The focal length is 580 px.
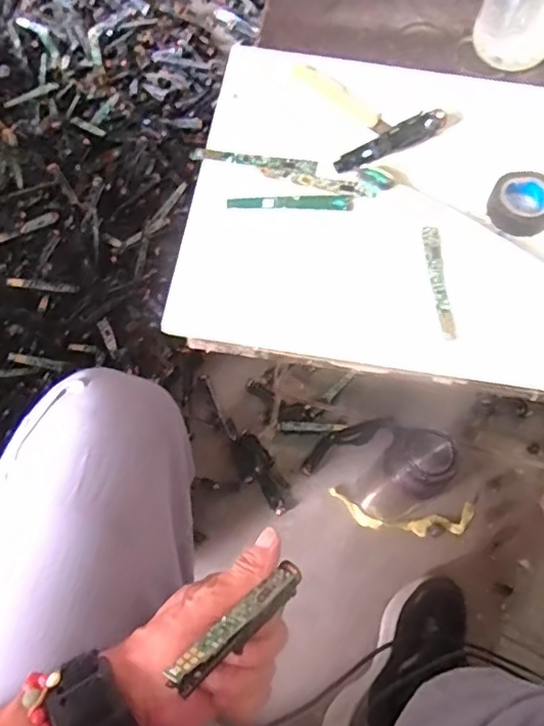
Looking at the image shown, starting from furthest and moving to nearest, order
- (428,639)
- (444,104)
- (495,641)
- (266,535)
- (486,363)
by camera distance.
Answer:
1. (495,641)
2. (428,639)
3. (444,104)
4. (486,363)
5. (266,535)

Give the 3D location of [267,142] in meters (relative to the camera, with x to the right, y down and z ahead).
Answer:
(-0.004, -0.182, 0.481)

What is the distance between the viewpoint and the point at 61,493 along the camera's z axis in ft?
1.244

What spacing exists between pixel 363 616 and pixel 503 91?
2.025ft

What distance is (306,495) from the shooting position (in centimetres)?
81.7

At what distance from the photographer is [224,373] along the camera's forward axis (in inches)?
34.20

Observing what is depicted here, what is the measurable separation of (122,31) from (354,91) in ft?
2.541

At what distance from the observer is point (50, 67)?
103.2cm

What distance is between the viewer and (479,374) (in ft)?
1.366

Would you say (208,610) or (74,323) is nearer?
(208,610)

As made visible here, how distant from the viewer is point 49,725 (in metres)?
0.296

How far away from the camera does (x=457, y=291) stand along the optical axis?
1.434 feet

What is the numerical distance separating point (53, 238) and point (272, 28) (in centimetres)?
48.4

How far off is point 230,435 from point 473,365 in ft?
1.627

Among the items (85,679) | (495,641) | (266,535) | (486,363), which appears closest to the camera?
(85,679)

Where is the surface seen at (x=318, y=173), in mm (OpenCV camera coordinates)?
(38, -154, 471)

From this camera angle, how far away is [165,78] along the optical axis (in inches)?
41.60

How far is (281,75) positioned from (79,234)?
0.493 metres

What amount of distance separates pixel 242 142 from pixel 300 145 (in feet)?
0.156

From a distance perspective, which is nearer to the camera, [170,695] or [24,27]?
[170,695]

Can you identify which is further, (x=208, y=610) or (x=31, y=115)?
(x=31, y=115)

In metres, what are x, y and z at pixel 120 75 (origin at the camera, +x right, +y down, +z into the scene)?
(-0.274, -0.519, 1.049)

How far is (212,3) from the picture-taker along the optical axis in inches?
45.24
